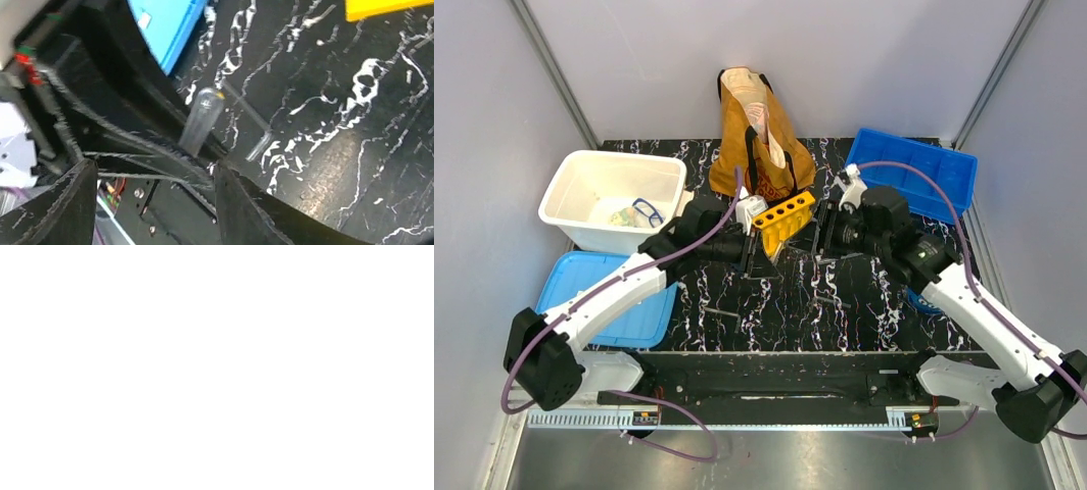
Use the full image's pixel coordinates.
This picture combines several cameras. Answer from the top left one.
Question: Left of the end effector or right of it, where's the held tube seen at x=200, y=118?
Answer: right

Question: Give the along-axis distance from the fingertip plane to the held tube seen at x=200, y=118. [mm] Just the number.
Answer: 42

